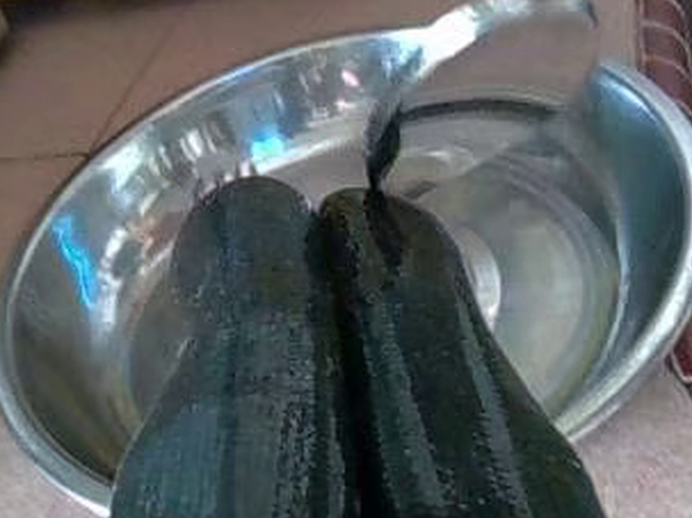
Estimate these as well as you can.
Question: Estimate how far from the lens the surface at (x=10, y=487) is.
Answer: 21.4 centimetres

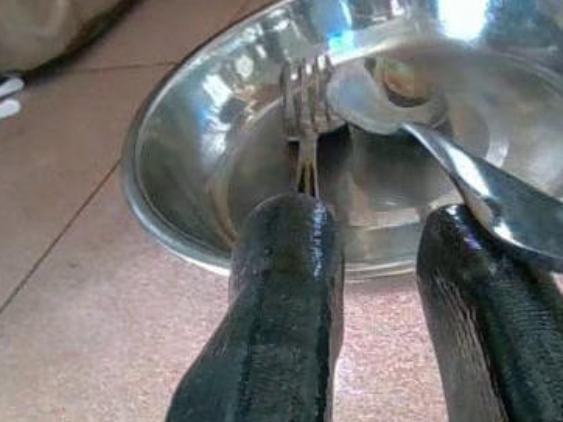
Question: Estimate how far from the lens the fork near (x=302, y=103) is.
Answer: 22.2 centimetres

